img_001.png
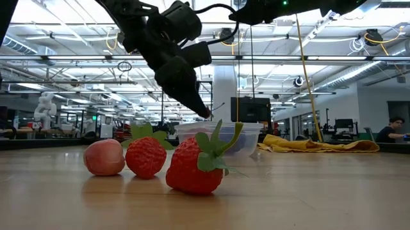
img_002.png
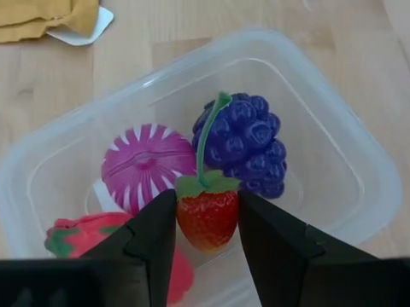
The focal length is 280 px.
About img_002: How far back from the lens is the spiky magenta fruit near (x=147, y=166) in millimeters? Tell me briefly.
The camera is 140 millimetres from the spiky magenta fruit near (x=147, y=166).
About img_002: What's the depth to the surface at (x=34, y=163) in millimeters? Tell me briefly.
It's about 186 millimetres away.
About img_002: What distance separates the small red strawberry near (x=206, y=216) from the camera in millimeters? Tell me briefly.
About 96 millimetres from the camera.
